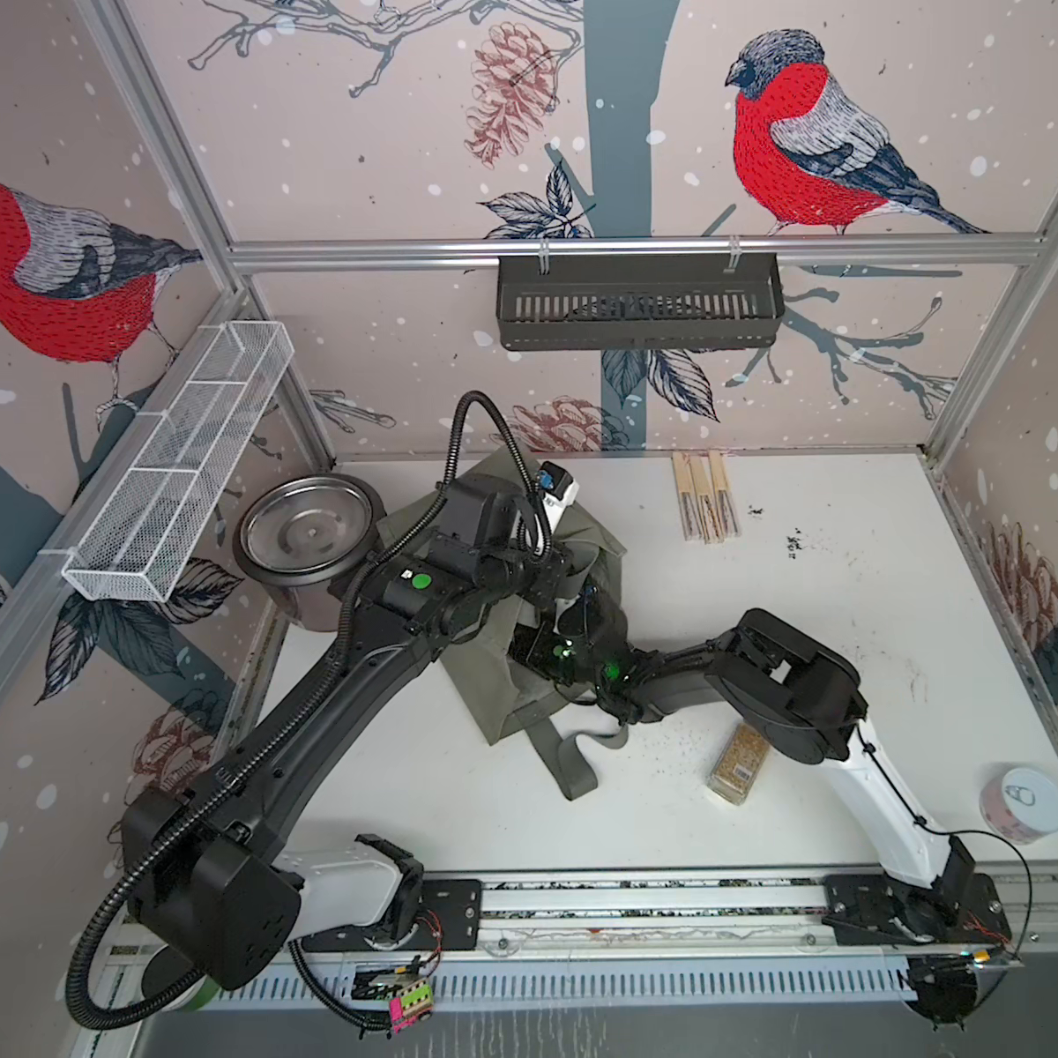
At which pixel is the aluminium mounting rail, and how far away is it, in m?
(1056, 911), 0.763 m
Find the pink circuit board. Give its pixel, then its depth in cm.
(408, 997), 67.9 cm
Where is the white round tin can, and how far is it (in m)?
(1017, 805), 0.774 m
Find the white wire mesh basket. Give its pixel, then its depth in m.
(203, 424), 0.845 m
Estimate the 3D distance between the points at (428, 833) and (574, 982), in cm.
24.3
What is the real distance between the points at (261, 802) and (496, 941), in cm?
45.6
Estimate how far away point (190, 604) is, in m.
0.895
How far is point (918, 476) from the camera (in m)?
1.204
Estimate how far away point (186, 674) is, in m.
0.880
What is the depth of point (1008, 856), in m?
0.703
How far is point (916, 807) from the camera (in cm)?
63.4
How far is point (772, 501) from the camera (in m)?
1.155
